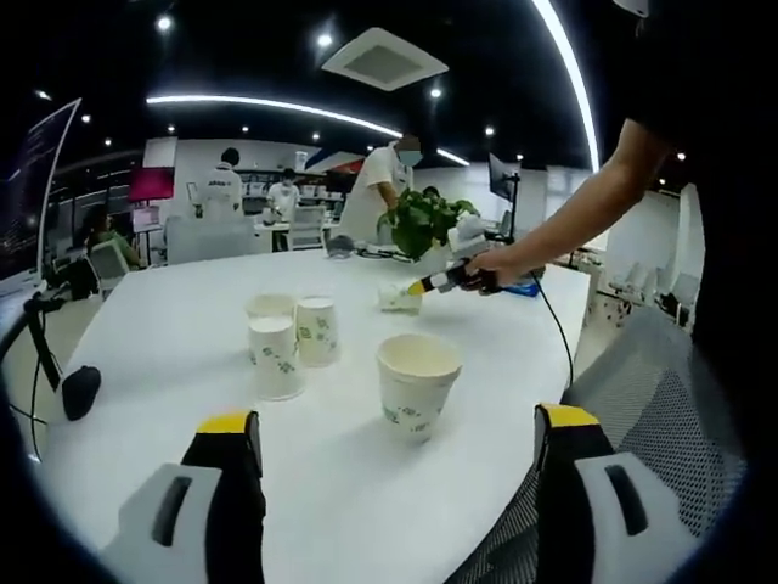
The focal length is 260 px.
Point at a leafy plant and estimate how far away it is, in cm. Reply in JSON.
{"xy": [422, 218], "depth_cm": 81.4}
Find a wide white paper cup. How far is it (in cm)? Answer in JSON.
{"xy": [419, 365], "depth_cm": 23.8}
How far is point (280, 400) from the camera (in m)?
0.258
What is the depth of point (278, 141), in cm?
456.2
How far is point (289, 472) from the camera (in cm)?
17.0
